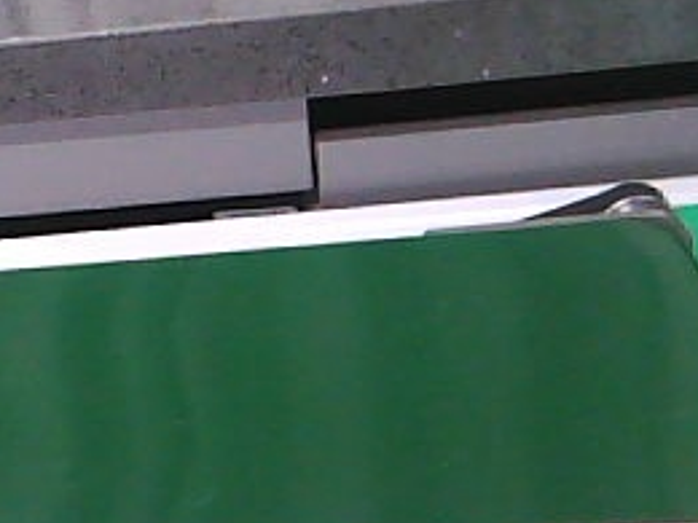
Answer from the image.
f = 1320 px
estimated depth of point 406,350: 36.4cm
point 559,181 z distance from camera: 62.7cm
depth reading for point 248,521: 30.0cm
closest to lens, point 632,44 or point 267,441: Point 267,441
